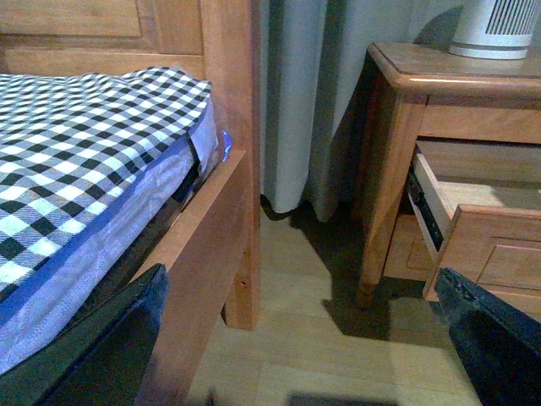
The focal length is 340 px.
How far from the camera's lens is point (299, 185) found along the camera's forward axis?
96.5 cm

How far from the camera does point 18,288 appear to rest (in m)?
0.158

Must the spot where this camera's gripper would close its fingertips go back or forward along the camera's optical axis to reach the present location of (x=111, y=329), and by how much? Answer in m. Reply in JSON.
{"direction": "back", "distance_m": 0.029}

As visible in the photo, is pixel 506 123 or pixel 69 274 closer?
pixel 69 274

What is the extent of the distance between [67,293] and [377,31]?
2.526ft

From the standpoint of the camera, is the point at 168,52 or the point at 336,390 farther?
the point at 336,390

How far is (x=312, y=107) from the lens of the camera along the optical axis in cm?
84.9

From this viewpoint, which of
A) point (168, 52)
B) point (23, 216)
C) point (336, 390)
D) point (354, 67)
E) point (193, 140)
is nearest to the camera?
point (23, 216)

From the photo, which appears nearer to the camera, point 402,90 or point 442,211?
point 442,211

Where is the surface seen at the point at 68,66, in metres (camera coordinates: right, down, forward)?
(-0.282, -0.198, 0.468)

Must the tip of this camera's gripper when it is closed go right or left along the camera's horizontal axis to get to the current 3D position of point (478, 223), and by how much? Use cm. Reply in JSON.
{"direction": "right", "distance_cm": 19.6}

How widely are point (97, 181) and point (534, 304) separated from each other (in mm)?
424

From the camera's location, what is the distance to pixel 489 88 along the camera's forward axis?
44.7 cm

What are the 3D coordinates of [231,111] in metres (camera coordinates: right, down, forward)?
(-0.051, -0.126, 0.441)

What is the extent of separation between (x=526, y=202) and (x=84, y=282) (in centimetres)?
56.1

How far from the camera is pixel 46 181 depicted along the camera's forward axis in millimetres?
199

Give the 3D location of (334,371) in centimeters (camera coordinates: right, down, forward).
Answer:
(11.7, 29.9, 61.2)

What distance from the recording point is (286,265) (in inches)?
33.34

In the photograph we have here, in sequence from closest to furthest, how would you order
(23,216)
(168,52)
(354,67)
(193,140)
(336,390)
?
(23,216)
(193,140)
(168,52)
(336,390)
(354,67)

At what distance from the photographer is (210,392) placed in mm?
579

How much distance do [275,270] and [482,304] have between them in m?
0.762

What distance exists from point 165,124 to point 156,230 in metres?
0.096

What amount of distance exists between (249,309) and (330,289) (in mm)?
220

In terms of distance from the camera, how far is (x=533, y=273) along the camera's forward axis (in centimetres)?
34.2

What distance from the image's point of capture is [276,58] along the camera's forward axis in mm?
774

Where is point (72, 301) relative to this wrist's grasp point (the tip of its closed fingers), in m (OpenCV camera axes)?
(-0.126, 0.034, 0.096)

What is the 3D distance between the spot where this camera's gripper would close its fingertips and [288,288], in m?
0.699
